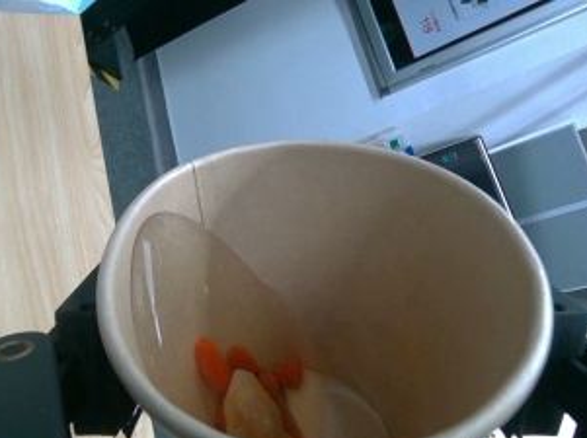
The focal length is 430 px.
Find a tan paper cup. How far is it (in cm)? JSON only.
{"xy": [398, 263], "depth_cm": 10.6}
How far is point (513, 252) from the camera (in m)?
0.075
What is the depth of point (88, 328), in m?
0.071
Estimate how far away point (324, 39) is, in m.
1.505
